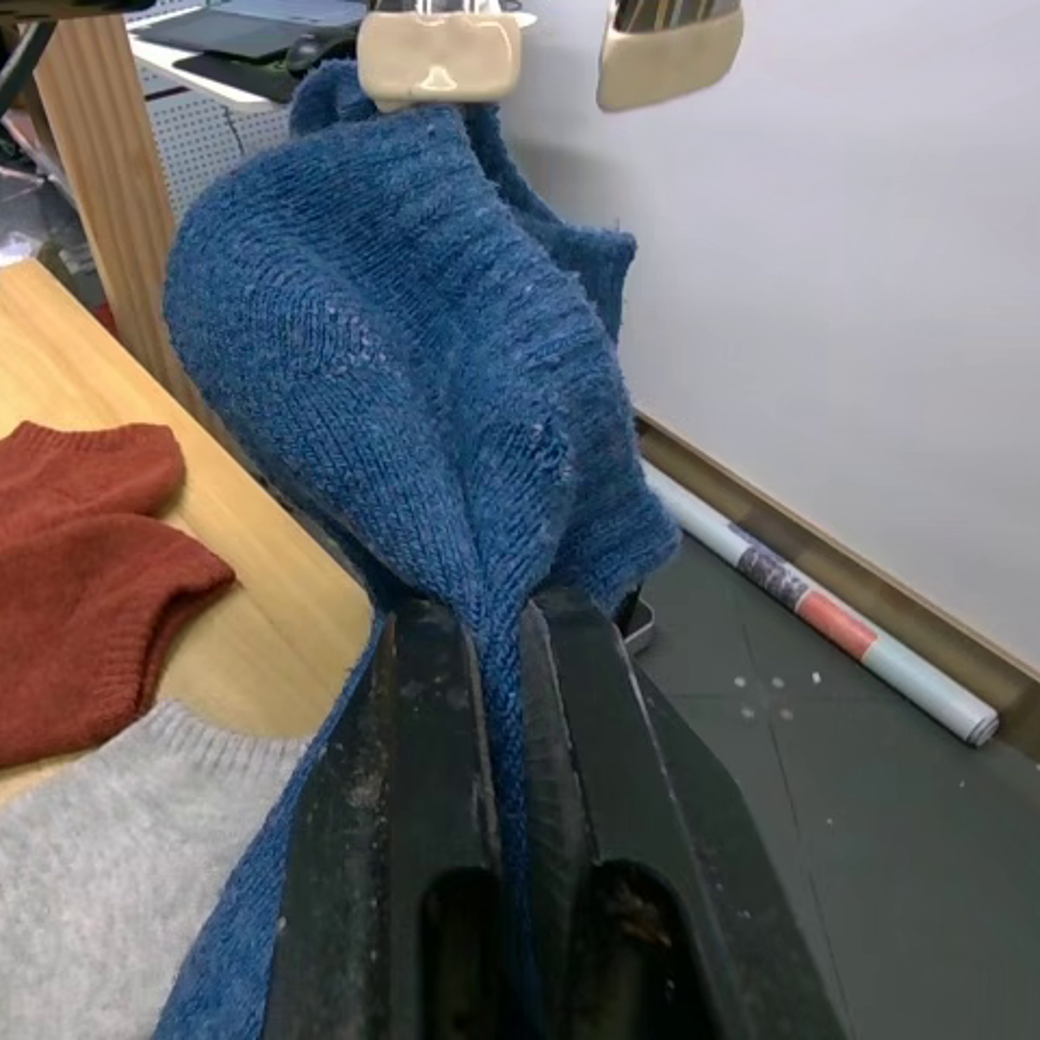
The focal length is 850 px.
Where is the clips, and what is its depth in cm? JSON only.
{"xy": [445, 50], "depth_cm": 13.1}
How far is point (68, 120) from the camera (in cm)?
44.7
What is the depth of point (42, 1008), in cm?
20.6
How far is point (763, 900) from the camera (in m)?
0.060
